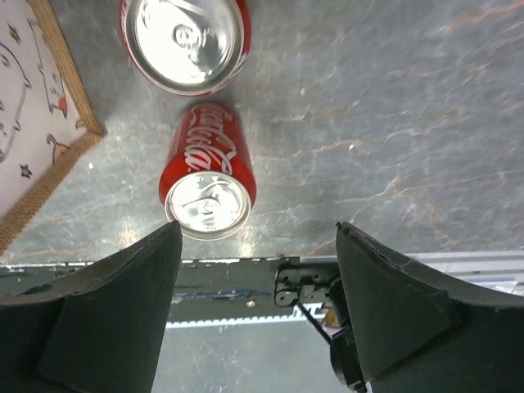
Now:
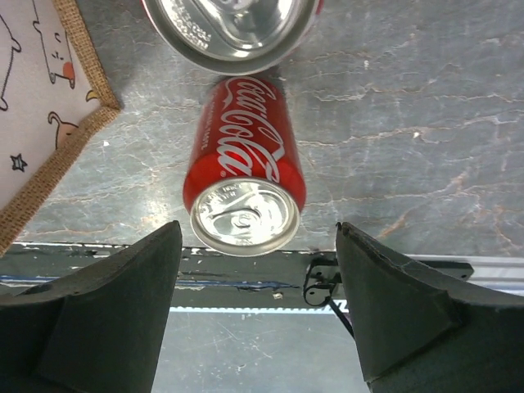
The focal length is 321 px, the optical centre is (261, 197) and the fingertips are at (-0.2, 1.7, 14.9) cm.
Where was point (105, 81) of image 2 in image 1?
[91, 112]
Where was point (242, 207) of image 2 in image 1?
[205, 196]
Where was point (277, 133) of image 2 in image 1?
[231, 141]
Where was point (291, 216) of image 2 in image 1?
[245, 204]
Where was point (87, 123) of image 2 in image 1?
[77, 145]
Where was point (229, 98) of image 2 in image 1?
[194, 119]
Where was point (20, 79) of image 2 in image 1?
[29, 108]
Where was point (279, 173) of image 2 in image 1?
[232, 168]
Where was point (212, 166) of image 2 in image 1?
[180, 166]
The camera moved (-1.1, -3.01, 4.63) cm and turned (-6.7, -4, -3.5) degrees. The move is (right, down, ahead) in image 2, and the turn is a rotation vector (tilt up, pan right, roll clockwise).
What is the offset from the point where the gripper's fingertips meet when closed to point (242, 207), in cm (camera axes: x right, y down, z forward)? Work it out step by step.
Same point in image 1: (205, 196)
Lens distortion: small
Without the rotation = (205, 196) rotated by (6.7, 4, 3.5) degrees = (229, 156)
Shift in y = 156 − 207 = -51 px
Pixels from centre = 156 − 197 = -41 px
Depth = (focal length × move down − pixels from centre × move ahead) ÷ shift = (321 × (-3.01) − (-41) × 4.63) ÷ (-51) = (-966.21 − (-189.83)) ÷ (-51) = -776.38 ÷ (-51) = 15.2 cm
Right of the camera = (x − centre x) × depth ÷ focal length = (242 − 261) × 15.2 ÷ 321 = -0.9 cm
Down from the camera = (y − centre y) × depth ÷ focal length = (207 − 197) × 15.2 ÷ 321 = 0.5 cm
From the fingertips = (right, down, depth) − fingertips = (-0.9, 0.5, 15.2) − (-0.2, 1.7, 14.9) = (-0.7, -1.2, 0.3) cm
Would closing now pinch that exact spot? maybe
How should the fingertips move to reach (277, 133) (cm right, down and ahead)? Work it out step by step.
Same point in image 1: (231, 141)
Lens distortion: small
Without the rotation = (231, 141) rotated by (6.7, 4, 3.5) degrees = (258, 101)
Shift in y = 101 − 133 = -32 px
Pixels from centre = 101 − 197 = -96 px
Depth = (focal length × move down − pixels from centre × move ahead) ÷ shift = (321 × (-3.01) − (-96) × 4.63) ÷ (-32) = (-966.21 − (-444.48)) ÷ (-32) = -521.73 ÷ (-32) = 16.3 cm
Right of the camera = (x − centre x) × depth ÷ focal length = (277 − 261) × 16.3 ÷ 321 = 0.8 cm
Down from the camera = (y − centre y) × depth ÷ focal length = (133 − 197) × 16.3 ÷ 321 = -3.2 cm
From the fingertips = (right, down, depth) − fingertips = (0.8, -3.2, 16.3) − (-0.2, 1.7, 14.9) = (1.0, -4.9, 1.4) cm
Would closing now pinch that exact spot? no
